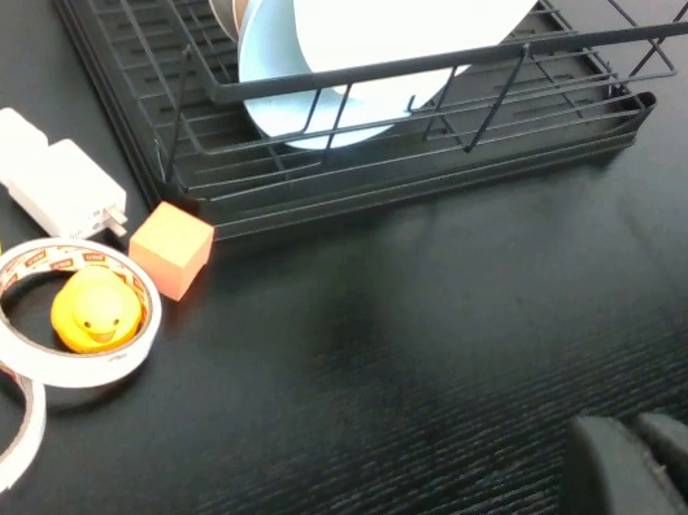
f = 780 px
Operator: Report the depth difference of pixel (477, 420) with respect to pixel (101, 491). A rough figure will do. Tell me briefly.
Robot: 8 centimetres behind.
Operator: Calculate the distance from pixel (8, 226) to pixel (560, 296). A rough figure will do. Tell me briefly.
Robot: Straight line: 37 centimetres.
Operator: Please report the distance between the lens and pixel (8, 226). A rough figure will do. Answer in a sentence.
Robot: Its depth is about 49 centimetres.
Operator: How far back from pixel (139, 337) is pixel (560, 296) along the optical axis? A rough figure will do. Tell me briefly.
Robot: About 13 centimetres further away.
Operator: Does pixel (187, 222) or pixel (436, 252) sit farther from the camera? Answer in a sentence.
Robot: Pixel (436, 252) is deeper.
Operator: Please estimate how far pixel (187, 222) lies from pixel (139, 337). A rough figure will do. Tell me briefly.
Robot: Best guess: 8 centimetres.
